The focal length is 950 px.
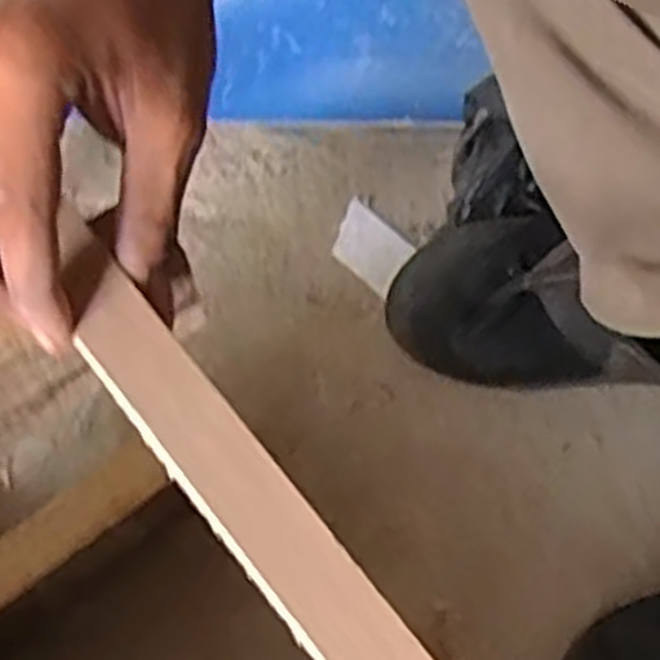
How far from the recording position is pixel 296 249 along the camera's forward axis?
61.4cm

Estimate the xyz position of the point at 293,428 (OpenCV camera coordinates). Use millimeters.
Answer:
(-21, 57, 548)

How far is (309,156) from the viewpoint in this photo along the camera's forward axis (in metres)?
0.64

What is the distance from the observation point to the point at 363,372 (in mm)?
566

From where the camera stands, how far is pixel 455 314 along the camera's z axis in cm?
54.8

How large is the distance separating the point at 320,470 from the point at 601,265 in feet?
0.64

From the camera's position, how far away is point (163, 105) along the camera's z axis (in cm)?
30.6

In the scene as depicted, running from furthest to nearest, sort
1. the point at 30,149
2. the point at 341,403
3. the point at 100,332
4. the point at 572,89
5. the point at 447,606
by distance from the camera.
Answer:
the point at 341,403 → the point at 447,606 → the point at 572,89 → the point at 100,332 → the point at 30,149

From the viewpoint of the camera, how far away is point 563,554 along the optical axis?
50.8 cm

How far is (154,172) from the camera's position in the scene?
313 mm

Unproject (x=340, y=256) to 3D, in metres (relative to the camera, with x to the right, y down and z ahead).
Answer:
(0.007, -0.044, 0.600)

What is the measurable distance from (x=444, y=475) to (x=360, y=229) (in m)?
0.17

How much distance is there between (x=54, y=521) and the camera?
1.538 feet

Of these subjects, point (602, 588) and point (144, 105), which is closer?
point (144, 105)

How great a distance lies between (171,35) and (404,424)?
297 millimetres

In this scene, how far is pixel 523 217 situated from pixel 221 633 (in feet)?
0.99

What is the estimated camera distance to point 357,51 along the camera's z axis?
2.127ft

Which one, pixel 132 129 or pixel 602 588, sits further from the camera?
pixel 602 588

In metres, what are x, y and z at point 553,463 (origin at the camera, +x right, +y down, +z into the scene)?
(0.128, 0.076, 0.534)

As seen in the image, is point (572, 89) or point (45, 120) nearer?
point (45, 120)

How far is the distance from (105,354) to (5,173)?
61 millimetres

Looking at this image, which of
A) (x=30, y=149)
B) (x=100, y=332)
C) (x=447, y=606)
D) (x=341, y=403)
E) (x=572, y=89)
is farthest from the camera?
(x=341, y=403)

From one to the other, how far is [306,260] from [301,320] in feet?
0.15
